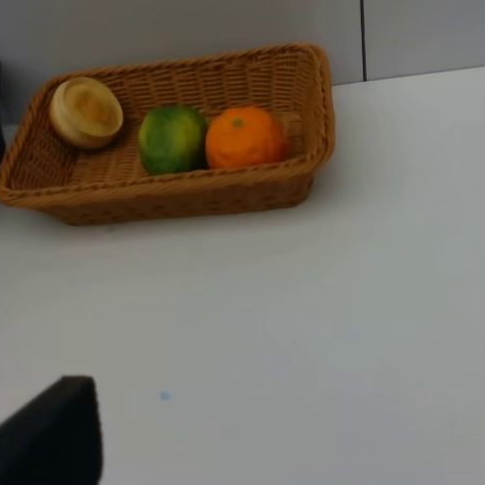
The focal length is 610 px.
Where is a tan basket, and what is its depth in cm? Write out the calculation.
Pixel: (165, 197)
Edge pixels: (4, 156), (334, 121)
Size in the image = √((334 - 4)² + (156 - 121)²) = 332 px
Actual size ≈ 30.2 cm
Distance from the camera = focal length · actual size / size in the image = 610 · 30.2 / 332 = 55.5 cm
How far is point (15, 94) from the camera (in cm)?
69.5
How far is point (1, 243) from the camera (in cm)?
57.6
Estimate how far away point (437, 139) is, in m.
0.593
